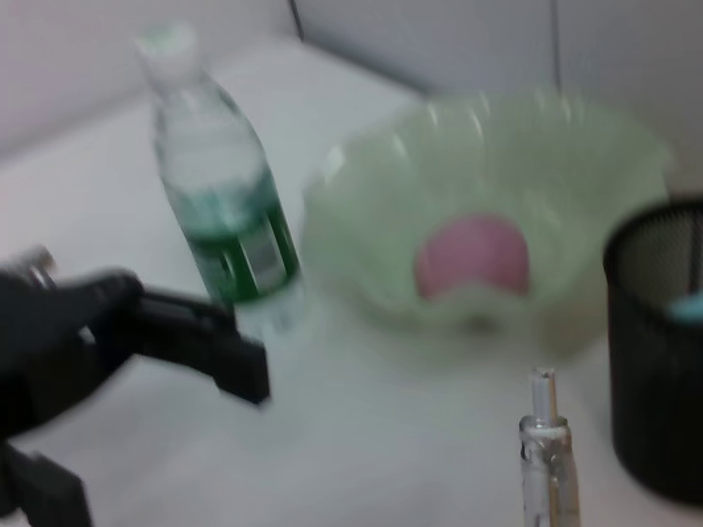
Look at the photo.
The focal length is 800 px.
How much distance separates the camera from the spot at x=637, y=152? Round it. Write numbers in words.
forty-eight centimetres
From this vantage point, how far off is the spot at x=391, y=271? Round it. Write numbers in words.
fifty centimetres
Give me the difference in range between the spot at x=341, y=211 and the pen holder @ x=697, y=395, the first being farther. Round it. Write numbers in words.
twenty-one centimetres
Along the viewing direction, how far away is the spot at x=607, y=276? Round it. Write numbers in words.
thirty-one centimetres
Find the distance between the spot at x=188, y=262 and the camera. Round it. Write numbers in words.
fifty-seven centimetres
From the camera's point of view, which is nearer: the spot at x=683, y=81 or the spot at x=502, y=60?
the spot at x=683, y=81
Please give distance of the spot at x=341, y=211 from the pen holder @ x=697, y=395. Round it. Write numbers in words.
twenty-six centimetres
